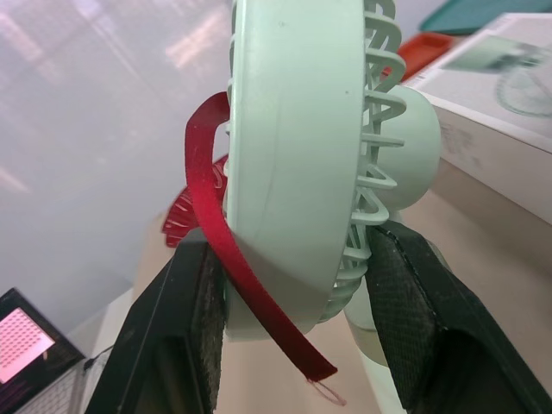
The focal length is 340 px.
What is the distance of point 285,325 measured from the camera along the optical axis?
70 mm

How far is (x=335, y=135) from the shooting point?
0.219 ft

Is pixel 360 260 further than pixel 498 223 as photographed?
No

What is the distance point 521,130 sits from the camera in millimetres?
264

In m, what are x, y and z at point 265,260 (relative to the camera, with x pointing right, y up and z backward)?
(-0.002, -0.011, -0.072)

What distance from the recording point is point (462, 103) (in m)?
0.33

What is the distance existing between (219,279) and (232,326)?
1.4cm

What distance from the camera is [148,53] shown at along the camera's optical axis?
0.68 m

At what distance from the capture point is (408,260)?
70 millimetres

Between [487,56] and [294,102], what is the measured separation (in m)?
0.39

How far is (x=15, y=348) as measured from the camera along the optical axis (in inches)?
25.01

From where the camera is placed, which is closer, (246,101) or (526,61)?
(246,101)

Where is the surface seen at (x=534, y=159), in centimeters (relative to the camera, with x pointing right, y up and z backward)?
(20.0, 3.6, -25.8)

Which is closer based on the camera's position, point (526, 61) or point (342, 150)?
point (342, 150)

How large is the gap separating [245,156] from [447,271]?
4.6 cm

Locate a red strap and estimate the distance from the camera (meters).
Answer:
(234,268), 0.068 meters

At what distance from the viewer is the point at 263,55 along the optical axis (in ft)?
0.22
